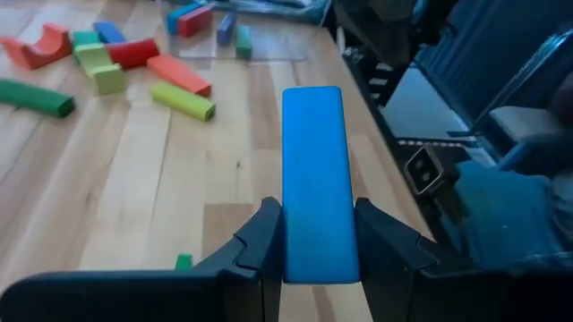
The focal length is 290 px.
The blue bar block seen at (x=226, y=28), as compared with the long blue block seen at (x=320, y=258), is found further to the left in the image.
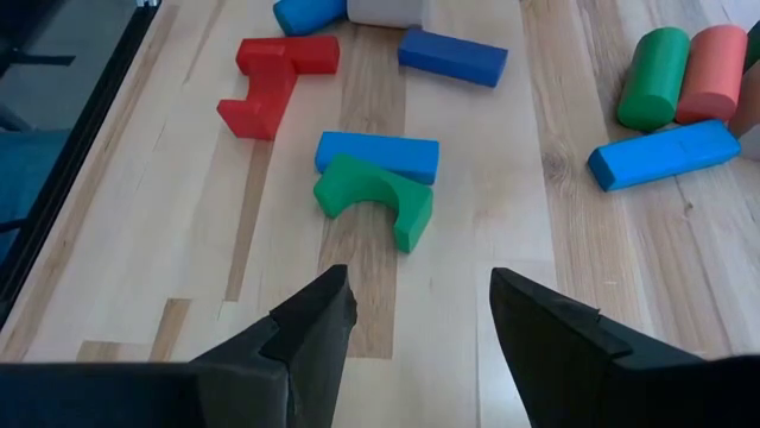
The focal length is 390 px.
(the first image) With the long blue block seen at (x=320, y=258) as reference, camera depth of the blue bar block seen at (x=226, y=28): farther.
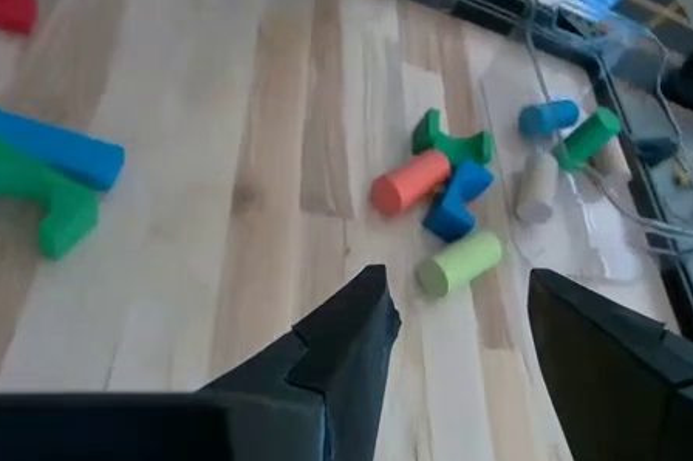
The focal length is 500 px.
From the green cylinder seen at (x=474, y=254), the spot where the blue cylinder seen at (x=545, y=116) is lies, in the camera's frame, 0.082 m to the right, 0.119 m up and 0.127 m forward.
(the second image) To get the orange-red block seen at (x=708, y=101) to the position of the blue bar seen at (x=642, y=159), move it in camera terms 0.040 m to the left, 0.034 m down and 0.003 m back.
